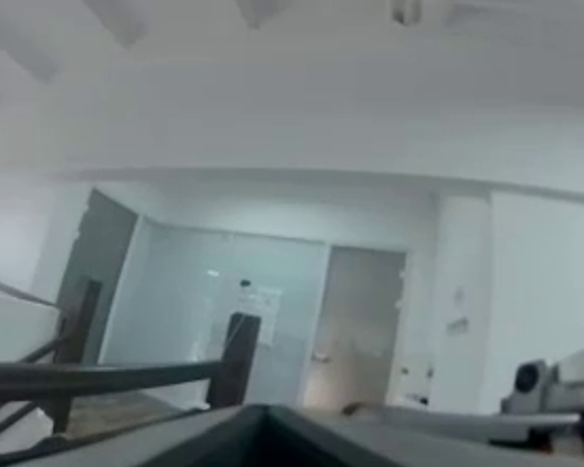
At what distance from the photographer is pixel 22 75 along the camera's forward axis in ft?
11.400

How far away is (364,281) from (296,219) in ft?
4.082

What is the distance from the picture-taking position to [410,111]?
2.137m

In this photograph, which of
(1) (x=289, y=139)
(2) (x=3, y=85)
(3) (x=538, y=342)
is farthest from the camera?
(2) (x=3, y=85)

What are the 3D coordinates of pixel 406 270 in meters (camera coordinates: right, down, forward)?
(1.503, 0.475, 4.119)

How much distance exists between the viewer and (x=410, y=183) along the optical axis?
2.062 m

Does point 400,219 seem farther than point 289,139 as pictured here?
Yes

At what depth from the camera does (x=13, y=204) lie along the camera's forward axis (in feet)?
10.831

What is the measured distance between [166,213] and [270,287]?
2.084 m

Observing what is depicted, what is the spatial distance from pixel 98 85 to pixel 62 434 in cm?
370.3

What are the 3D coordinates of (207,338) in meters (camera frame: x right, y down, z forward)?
(-1.181, 1.491, 4.261)

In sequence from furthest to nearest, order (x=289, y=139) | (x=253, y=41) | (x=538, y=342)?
(x=253, y=41) > (x=289, y=139) > (x=538, y=342)

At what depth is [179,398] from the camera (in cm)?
386.1

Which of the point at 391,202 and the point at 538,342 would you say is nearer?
the point at 538,342

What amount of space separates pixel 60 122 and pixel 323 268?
12.722 feet

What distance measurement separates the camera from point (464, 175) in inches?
74.10

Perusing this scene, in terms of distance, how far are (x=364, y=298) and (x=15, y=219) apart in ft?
15.276

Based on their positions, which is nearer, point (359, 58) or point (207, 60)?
point (359, 58)

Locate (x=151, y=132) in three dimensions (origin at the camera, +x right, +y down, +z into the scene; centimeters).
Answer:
(-124.4, -93.0, 265.9)

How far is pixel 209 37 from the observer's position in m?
2.982

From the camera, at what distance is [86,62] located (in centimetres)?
352.1

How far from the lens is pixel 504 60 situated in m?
2.124

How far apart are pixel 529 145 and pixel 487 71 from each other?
2.270 feet
